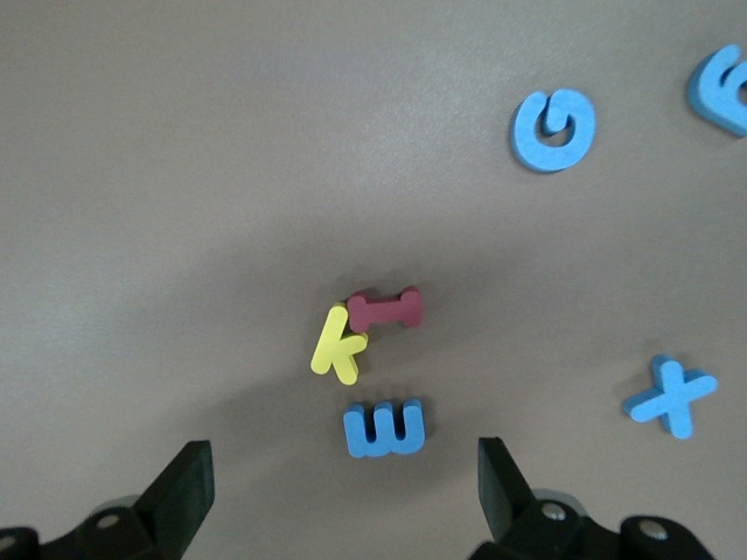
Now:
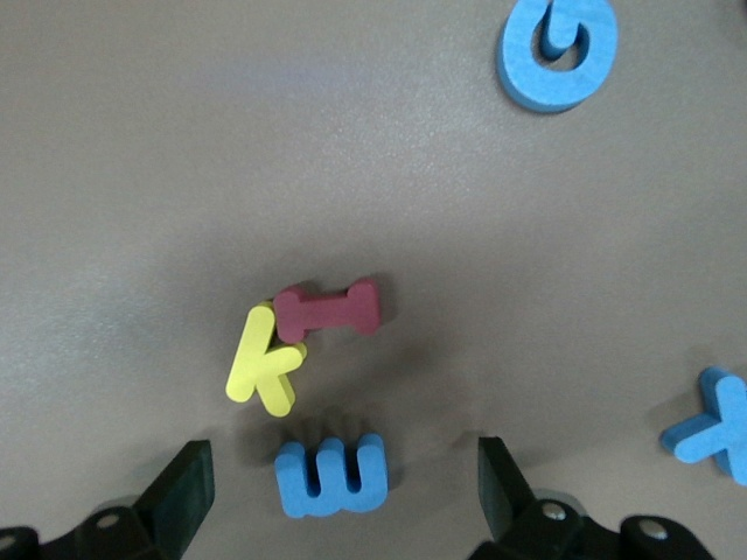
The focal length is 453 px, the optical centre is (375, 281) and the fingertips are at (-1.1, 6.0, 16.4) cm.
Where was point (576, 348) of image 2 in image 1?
[562, 339]
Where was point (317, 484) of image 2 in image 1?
[373, 434]
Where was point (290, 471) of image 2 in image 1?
[354, 424]
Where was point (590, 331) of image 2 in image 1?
[572, 327]
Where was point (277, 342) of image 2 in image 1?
[348, 331]
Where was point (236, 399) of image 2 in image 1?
[317, 372]
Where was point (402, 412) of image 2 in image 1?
[436, 383]
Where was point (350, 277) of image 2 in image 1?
[402, 285]
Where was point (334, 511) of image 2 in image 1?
[385, 453]
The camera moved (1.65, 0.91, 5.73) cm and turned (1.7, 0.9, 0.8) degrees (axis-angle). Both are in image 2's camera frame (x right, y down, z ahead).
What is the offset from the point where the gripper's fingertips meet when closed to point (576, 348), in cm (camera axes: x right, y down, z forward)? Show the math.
Match in image 1: (562, 339)
Lens distortion: small
With the camera's turn undone = (562, 339) rotated by (-1.7, -0.9, -0.8) degrees = (555, 350)
Disparity in x = 555 - 576 = -21 px
Pixels from centre = 555 - 375 = 180 px
Depth = (focal length · move right - pixels from centre · move ahead) / disparity = (453 · 1.65 - 180 · 5.73) / (-21) = (747.45 - 1031.4) / (-21) = -283.95 / (-21) = 13.5 cm
Right of the camera = (x - centre x) · depth / focal length = (576 - 375) · 13.5 / 453 = 6.0 cm
Down from the camera = (y - centre y) · depth / focal length = (348 - 281) · 13.5 / 453 = 2.0 cm
From the fingertips = (right, down, depth) - fingertips = (6.0, 2.0, 13.5) - (-1.1, 6.0, 16.4) = (7.1, -4.0, -2.9) cm
Between the fingers? no
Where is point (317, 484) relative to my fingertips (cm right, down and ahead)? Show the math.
Match in image 1: (373, 434)
Lens distortion: small
With the camera's turn undone = (373, 434) rotated by (-1.7, -0.9, -0.8) degrees = (368, 449)
Disparity in x = 368 - 317 = 51 px
Pixels from centre = 368 - 375 = -7 px
Depth = (focal length · move right - pixels from centre · move ahead) / disparity = (453 · 1.65 - (-7) · 5.73) / 51 = (747.45 - (-40.11)) / 51 = 787.56 / 51 = 15.4 cm
Right of the camera = (x - centre x) · depth / focal length = (317 - 375) · 15.4 / 453 = -2.0 cm
Down from the camera = (y - centre y) · depth / focal length = (484 - 281) · 15.4 / 453 = 6.9 cm
From the fingertips = (right, down, depth) - fingertips = (-2.0, 6.9, 15.4) - (-1.1, 6.0, 16.4) = (-0.9, 0.9, -1.0) cm
Between the fingers? yes
